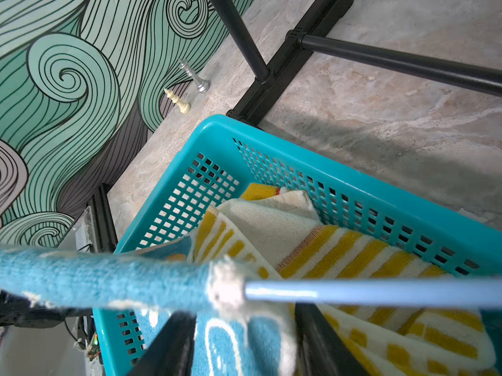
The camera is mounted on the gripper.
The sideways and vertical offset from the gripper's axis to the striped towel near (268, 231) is 0.02 m right and 0.04 m down.
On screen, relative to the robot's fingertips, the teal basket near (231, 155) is higher.
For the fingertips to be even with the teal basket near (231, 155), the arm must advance 0.21 m.
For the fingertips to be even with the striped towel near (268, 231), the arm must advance 0.10 m.
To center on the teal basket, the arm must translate left.
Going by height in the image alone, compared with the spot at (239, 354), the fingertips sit higher.
